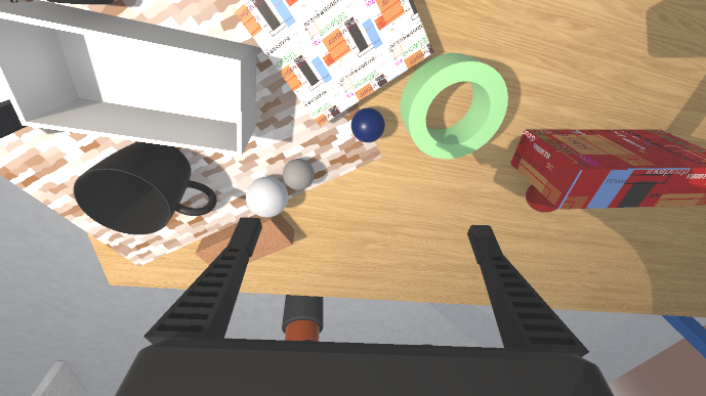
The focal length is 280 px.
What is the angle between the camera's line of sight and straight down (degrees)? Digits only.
37
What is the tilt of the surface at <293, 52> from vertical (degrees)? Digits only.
90
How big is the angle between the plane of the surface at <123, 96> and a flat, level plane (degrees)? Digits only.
0
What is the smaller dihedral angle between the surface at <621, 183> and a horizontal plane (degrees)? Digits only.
0
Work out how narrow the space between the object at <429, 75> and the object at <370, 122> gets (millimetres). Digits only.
24
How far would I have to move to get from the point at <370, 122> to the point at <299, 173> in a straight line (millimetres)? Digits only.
112
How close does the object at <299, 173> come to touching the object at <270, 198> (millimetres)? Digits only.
6
